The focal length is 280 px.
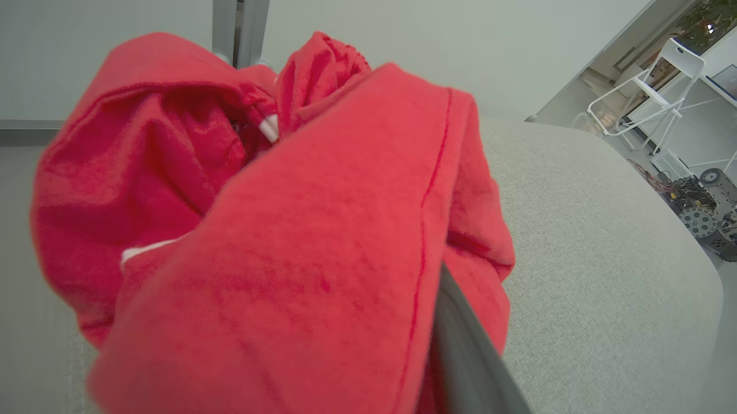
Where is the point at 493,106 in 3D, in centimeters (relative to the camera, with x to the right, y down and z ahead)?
(40.3, -32.0, 89.7)

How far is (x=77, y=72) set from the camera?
41.8cm

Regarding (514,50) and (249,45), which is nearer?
(249,45)

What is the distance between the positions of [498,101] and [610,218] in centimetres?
58.8

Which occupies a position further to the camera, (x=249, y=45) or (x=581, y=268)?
(x=249, y=45)

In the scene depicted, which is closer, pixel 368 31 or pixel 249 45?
pixel 249 45

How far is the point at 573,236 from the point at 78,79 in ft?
2.517

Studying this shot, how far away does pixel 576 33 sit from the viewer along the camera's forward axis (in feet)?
2.428

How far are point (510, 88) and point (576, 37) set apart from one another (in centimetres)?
20.4

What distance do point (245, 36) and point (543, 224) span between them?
54.3 centimetres

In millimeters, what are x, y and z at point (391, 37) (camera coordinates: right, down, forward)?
(48, -346, 570)

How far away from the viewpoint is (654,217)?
45.2 centimetres

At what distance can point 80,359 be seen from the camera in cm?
14.4

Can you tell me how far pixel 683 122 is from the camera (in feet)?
7.116

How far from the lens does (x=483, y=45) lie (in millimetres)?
672

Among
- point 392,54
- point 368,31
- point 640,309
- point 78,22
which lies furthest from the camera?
point 392,54

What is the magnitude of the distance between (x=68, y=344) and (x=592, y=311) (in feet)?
1.372

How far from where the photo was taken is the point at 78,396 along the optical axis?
0.137 meters

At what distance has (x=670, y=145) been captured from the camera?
2.205m

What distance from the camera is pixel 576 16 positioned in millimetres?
694

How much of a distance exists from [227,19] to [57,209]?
484mm

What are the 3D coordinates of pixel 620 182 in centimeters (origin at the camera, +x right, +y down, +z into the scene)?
(43.9, -4.2, 47.8)

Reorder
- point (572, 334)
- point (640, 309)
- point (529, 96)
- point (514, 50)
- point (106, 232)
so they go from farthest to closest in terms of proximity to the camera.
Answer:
1. point (529, 96)
2. point (514, 50)
3. point (640, 309)
4. point (572, 334)
5. point (106, 232)
